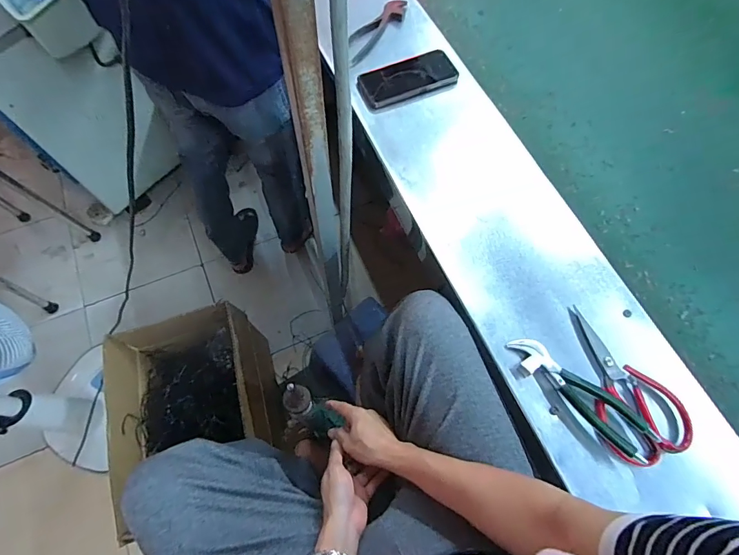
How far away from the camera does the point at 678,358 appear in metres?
0.543

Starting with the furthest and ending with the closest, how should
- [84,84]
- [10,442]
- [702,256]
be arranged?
[10,442]
[84,84]
[702,256]

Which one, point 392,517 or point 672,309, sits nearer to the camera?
point 392,517

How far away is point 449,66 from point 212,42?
0.403 meters

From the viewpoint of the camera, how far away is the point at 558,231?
620 mm

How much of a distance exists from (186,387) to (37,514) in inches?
25.90

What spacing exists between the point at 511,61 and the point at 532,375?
0.617 m

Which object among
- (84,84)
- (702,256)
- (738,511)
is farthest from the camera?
(84,84)

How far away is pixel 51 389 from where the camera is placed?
125.7 centimetres

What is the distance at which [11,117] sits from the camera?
99.1 centimetres

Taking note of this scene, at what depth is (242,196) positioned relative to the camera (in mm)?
1594

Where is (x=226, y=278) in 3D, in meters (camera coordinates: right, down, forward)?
(-0.508, 0.005, 1.448)

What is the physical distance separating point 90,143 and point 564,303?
133.6 cm

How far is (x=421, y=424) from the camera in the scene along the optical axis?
543mm

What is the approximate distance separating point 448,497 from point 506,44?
82.9cm

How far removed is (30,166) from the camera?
1671 mm

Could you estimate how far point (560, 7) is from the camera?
0.857 metres

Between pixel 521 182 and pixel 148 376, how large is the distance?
3.402 ft

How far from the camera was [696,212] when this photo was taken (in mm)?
678

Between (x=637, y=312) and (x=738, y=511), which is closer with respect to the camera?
(x=738, y=511)

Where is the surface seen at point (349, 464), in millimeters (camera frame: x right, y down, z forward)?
(-29, 267, 582)

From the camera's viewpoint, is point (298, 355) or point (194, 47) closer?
point (194, 47)

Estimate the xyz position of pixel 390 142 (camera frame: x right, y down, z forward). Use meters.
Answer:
(0.035, -0.227, 0.688)
